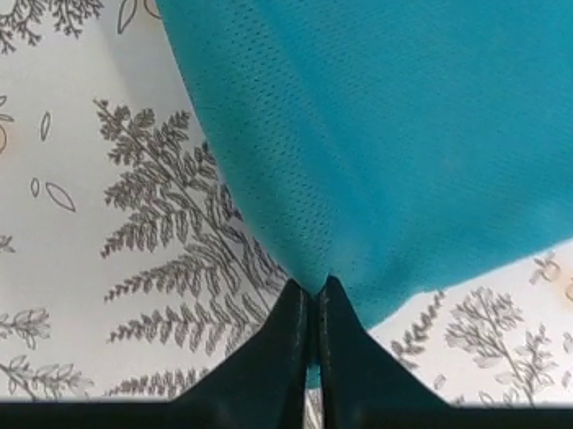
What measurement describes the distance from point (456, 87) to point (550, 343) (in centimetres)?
9.8

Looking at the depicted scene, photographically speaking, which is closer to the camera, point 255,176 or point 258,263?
point 255,176

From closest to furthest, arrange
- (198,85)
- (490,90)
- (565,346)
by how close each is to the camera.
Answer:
(198,85)
(490,90)
(565,346)

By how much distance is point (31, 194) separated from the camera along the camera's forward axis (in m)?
0.160

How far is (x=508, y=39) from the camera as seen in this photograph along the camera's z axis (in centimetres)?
16.2

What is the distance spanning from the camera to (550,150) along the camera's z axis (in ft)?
0.569

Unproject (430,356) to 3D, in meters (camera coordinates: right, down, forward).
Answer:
(0.045, 0.045, 0.200)

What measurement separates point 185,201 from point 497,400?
12.5 cm

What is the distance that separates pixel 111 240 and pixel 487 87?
4.16 inches

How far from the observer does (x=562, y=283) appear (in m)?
0.199

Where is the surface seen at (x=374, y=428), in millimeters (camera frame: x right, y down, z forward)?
(5, 11, 34)

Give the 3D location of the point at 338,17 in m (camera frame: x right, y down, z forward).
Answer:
(0.012, -0.047, 0.151)

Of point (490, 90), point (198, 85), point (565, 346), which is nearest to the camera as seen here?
point (198, 85)

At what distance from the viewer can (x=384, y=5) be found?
153 millimetres

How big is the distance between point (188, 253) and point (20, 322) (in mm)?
47

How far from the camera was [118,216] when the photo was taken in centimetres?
16.6

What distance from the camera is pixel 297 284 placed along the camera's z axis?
5.48 inches

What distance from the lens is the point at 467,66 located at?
16.3cm

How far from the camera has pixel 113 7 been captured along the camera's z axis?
0.485 ft

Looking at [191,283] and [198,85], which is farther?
[191,283]

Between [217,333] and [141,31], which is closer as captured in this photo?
[141,31]

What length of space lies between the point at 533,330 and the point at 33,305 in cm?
15.0

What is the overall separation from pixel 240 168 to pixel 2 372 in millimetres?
89
